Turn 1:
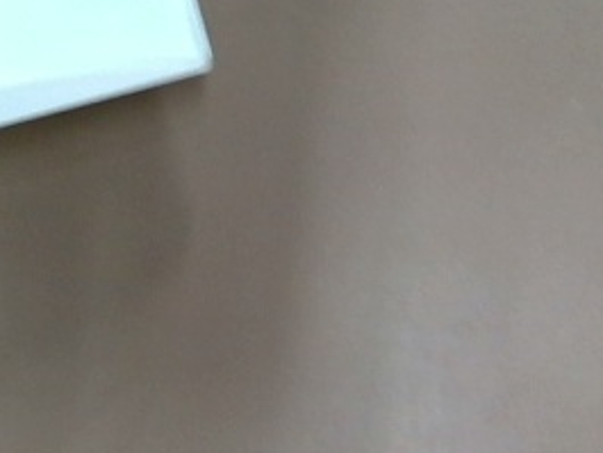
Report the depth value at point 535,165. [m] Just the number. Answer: 0.443
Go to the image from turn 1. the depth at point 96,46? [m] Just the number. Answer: 0.382
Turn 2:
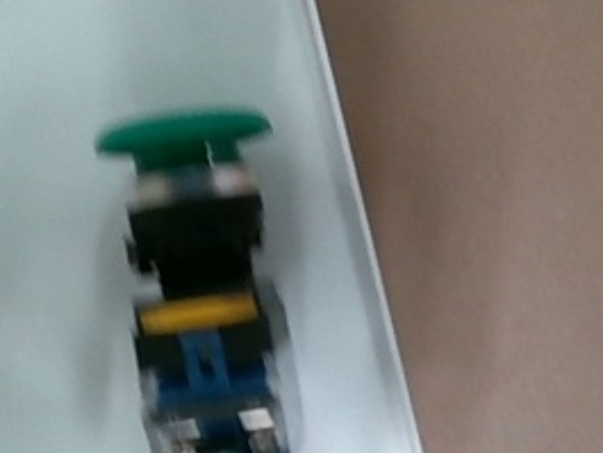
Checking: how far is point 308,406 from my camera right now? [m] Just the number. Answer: 0.218
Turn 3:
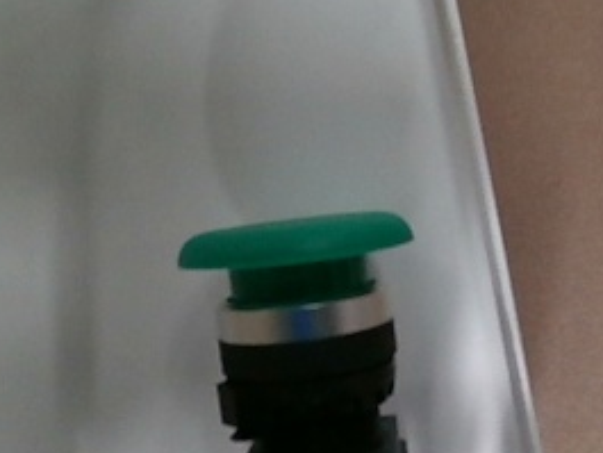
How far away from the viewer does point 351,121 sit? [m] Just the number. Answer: 0.171
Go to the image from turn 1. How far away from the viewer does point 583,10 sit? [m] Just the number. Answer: 0.449
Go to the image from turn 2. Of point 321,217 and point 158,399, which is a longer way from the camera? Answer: point 321,217
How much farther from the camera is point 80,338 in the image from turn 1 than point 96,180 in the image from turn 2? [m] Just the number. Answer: 0.218
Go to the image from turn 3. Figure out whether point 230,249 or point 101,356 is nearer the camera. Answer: point 230,249
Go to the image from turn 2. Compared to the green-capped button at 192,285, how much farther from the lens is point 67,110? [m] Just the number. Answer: 0.035
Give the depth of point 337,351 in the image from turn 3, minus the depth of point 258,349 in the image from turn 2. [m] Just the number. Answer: -0.045
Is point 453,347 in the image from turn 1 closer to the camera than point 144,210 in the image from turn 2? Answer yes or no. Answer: No.
